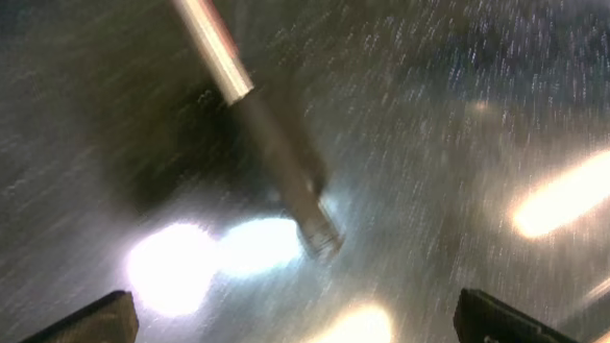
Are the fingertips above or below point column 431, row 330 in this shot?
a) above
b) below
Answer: a)
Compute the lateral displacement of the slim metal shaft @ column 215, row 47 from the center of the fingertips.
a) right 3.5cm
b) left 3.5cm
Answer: b)
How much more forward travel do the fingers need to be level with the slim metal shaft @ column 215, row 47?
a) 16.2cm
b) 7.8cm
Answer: b)
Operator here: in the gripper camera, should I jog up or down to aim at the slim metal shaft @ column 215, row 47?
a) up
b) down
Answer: a)
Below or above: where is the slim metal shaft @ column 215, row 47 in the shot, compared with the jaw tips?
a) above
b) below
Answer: a)
